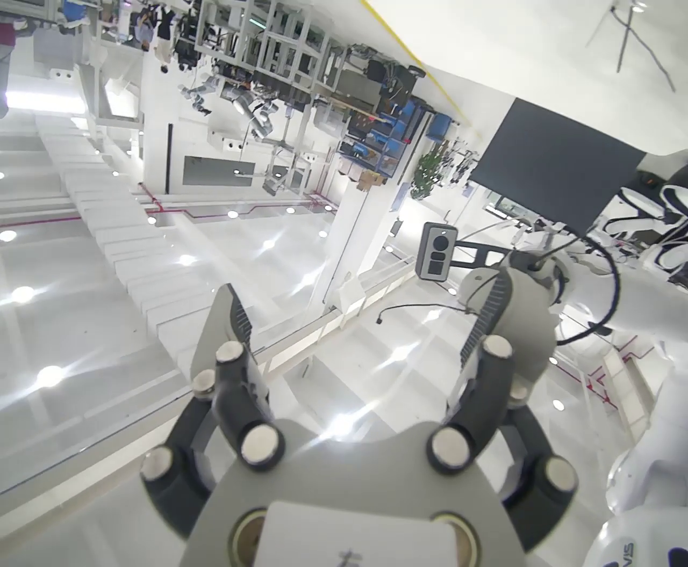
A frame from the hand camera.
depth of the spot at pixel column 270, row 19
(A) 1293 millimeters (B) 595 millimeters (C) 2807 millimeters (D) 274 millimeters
C
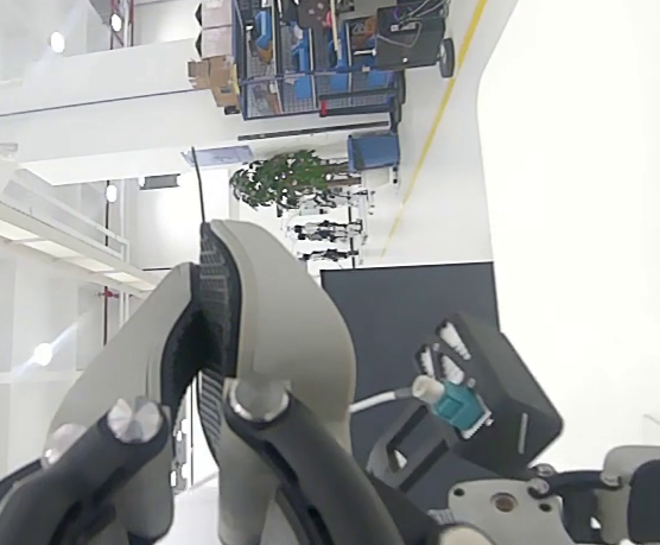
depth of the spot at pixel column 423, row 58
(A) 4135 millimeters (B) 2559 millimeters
A
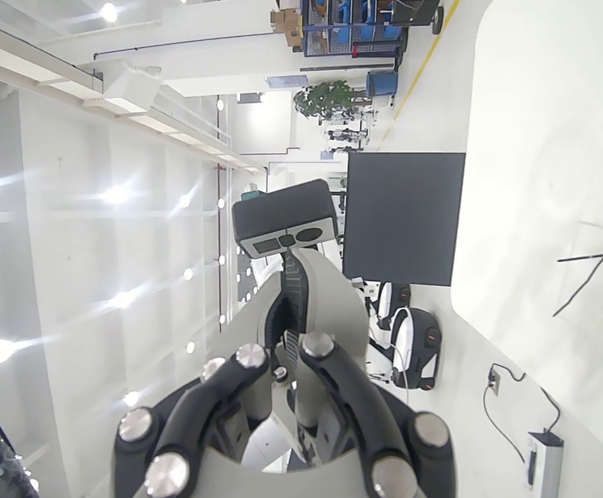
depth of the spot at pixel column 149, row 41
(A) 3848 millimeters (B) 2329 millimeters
A
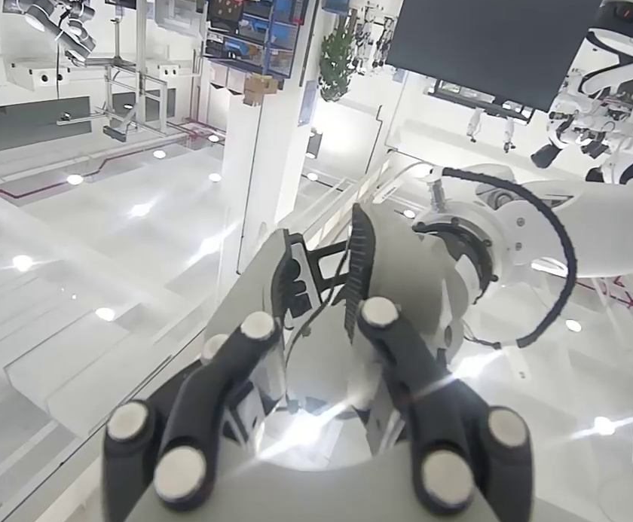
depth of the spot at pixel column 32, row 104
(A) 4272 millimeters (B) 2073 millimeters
A
